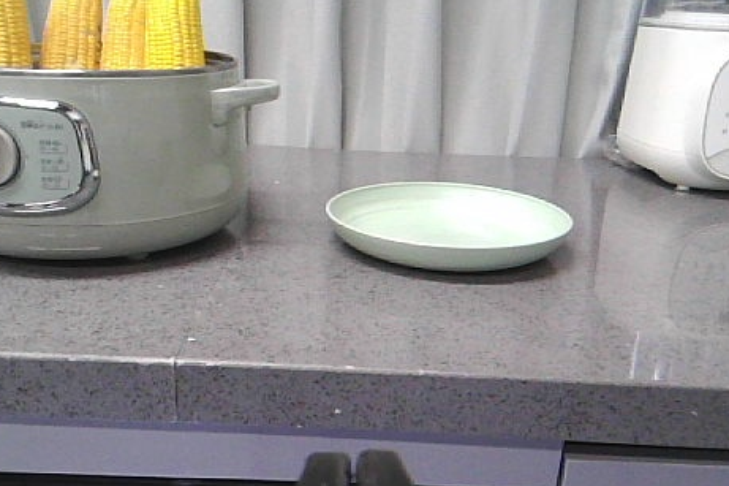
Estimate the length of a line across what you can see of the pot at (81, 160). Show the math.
Physical size ≈ 12.2 cm
Opposite edges: (79, 256), (84, 71)
Size in pixels = √((84 − 79)² + (256 − 71)²) = 185 px
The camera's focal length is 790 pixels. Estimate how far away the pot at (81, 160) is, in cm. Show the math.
Depth = focal length × physical size ÷ size in pixels = 790 × 12.2 ÷ 185 = 52.1 cm
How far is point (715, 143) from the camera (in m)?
0.81
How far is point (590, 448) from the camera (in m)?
0.47
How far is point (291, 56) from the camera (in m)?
1.00
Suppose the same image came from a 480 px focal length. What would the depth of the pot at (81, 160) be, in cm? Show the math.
Depth = focal length × physical size ÷ size in pixels = 480 × 12.2 ÷ 185 = 31.7 cm
